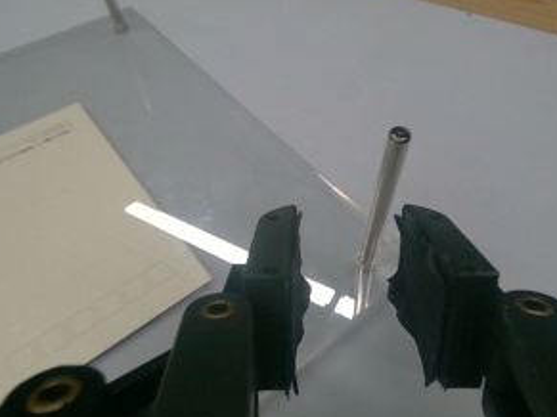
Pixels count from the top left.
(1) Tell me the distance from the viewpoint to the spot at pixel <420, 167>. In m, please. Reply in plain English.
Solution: The camera sees the spot at pixel <420, 167> at a depth of 0.195m.
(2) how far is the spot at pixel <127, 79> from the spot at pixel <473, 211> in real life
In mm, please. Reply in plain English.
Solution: The actual distance between the spot at pixel <473, 211> and the spot at pixel <127, 79> is close to 198mm.
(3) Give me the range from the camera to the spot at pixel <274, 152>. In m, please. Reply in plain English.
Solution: From the viewpoint of this photo, the spot at pixel <274, 152> is 0.205m away.
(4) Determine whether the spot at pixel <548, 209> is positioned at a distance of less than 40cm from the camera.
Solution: Yes
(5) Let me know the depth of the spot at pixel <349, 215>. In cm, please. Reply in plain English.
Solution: The range from the camera to the spot at pixel <349, 215> is 18.0cm.
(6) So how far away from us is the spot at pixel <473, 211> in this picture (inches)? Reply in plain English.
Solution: The spot at pixel <473, 211> sits 7.0in from the camera.
